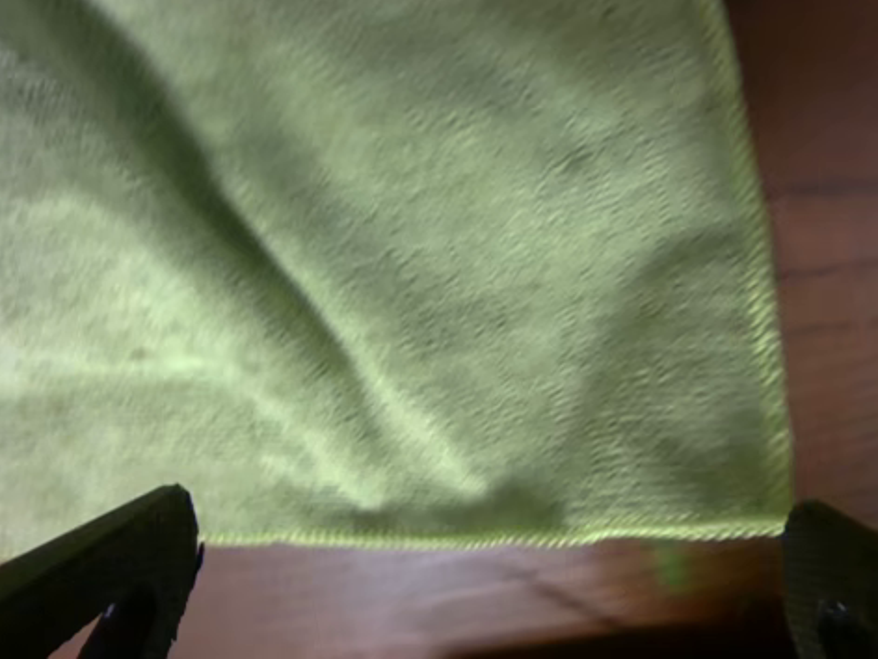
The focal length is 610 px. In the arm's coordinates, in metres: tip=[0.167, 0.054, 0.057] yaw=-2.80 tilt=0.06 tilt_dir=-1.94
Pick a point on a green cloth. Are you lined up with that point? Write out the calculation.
Green cloth: at (332, 242)
Where the gripper would land: (476, 353)
Offset right in the image: about -0.036 m
Offset up in the image: about 0.030 m
Image right, in the arm's axes = (cos(yaw), sin(yaw)) = (cos(-2.80), sin(-2.80)) = (-0.942, -0.335)
Image up, in the arm's axes = (-sin(yaw), cos(yaw)) = (0.335, -0.942)
Move = offset right * image right + offset up * image up = -0.036 * (-0.942, -0.335) + 0.030 * (0.335, -0.942) = (0.044, -0.016) m
Target = tip + move = (0.167, 0.054) + (0.044, -0.016) = (0.211, 0.038) m
Distance to move = sqrt(0.044^2 + (-0.016)^2) = 0.047 m
Lined up (within 0.02 m)? 0.047 >= 0.02, so no
